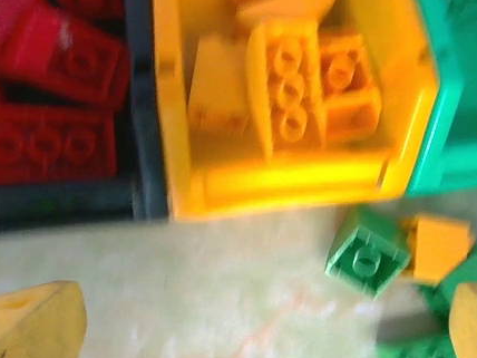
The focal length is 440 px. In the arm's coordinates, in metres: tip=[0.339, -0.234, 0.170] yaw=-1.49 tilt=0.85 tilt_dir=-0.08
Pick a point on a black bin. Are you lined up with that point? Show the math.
Black bin: pixel (145, 40)
Going straight down, the gripper lands at: (217, 283)
Error right in the picture ≈ -0.041 m
Error up in the picture ≈ 0.093 m
Picture right, in the arm's axes = (cos(yaw), sin(yaw)) = (cos(-1.49), sin(-1.49)) = (0.081, -0.997)
Picture up, in the arm's axes = (-sin(yaw), cos(yaw)) = (0.997, 0.081)
Move = error right · picture right + error up · picture up = -0.041 · (0.081, -0.997) + 0.093 · (0.997, 0.081) = (0.089, 0.048) m
Target = tip + move = (0.339, -0.234) + (0.089, 0.048) = (0.428, -0.186) m
Length of the move = √(0.089² + 0.048²) = 0.101 m
Lined up (within 0.02 m)? 0.101 ≥ 0.02, so no
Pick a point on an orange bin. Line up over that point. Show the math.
Orange bin: pixel (401, 96)
Going straight down, the gripper lands at: (217, 283)
Error right in the picture ≈ 0.078 m
Error up in the picture ≈ 0.086 m
Picture right, in the arm's axes = (cos(yaw), sin(yaw)) = (cos(-1.49), sin(-1.49)) = (0.081, -0.997)
Picture up, in the arm's axes = (-sin(yaw), cos(yaw)) = (0.997, 0.081)
Move = error right · picture right + error up · picture up = 0.078 · (0.081, -0.997) + 0.086 · (0.997, 0.081) = (0.092, -0.071) m
Target = tip + move = (0.339, -0.234) + (0.092, -0.071) = (0.431, -0.305) m
Length of the move = √(0.092² + (-0.071)²) = 0.116 m
Lined up already (within 0.02 m)? 0.116 ≥ 0.02, so no
